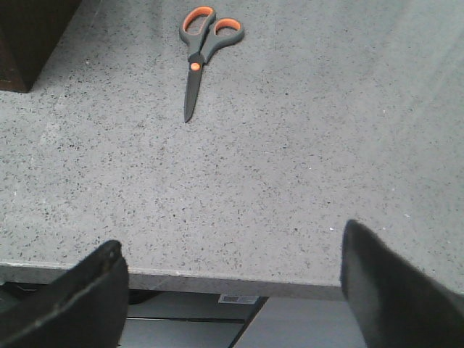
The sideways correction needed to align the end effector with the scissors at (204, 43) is 0.037 meters to the left.
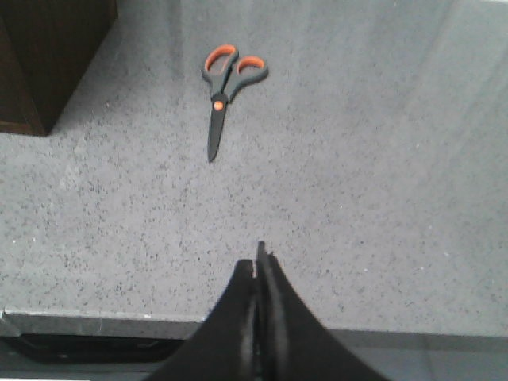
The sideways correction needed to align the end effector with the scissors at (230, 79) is 0.031 meters to the left.
